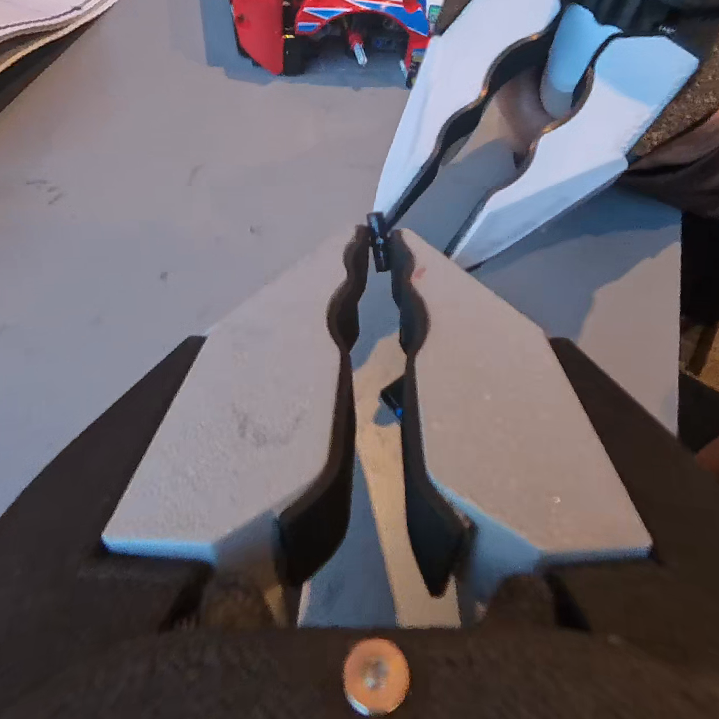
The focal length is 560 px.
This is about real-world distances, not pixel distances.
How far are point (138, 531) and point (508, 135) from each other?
29.5 centimetres

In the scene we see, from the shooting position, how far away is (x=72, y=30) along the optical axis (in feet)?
0.933

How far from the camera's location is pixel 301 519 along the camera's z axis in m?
0.072

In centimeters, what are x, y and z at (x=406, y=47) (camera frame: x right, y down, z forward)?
(3.0, -19.1, 31.6)

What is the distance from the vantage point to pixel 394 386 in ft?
0.681

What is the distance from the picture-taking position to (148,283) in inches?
8.68

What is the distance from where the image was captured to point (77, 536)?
2.76 inches

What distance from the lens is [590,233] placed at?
0.890ft

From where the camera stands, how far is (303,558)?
7.7 centimetres

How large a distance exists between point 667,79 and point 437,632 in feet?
0.551

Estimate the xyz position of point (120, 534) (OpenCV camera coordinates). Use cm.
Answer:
(-2.7, 1.9, 7.0)

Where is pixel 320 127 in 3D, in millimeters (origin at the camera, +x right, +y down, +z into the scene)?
(-19, -122, 278)

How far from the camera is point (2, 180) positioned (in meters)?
0.232

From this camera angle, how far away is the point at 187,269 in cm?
22.6
